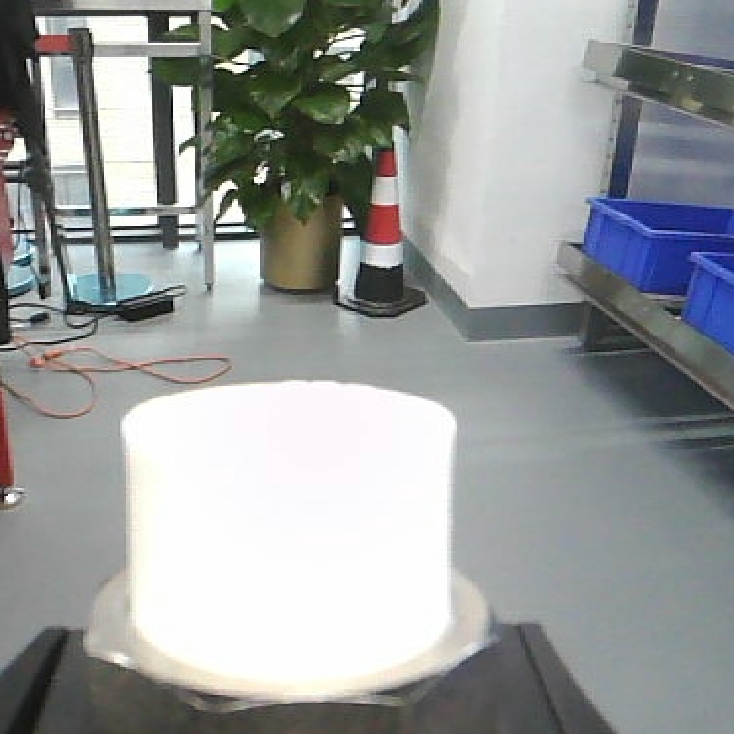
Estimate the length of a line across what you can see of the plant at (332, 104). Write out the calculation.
Actual size ~ 56.9 cm
Endpoints: (217, 104), (404, 104)
Apparent size = 404 - 217 = 187 px
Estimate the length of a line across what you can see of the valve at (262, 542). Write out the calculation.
Actual size ~ 3.3 cm
Endpoints: (126, 542), (451, 542)
Apparent size = 451 - 126 = 325 px
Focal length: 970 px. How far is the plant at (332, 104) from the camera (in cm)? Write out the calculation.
Depth = focal length * actual size / apparent size = 970 * 56.9 / 187 = 295.1 cm
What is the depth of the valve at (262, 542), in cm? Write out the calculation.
Depth = focal length * actual size / apparent size = 970 * 3.3 / 325 = 9.8 cm
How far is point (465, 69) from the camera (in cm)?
273.9
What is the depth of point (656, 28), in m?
2.524
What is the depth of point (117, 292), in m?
3.067
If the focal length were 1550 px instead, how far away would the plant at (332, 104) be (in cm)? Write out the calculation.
Depth = focal length * actual size / apparent size = 1550 * 56.9 / 187 = 471.6 cm
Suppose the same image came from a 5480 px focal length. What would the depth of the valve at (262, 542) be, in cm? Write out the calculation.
Depth = focal length * actual size / apparent size = 5480 * 3.3 / 325 = 55.6 cm
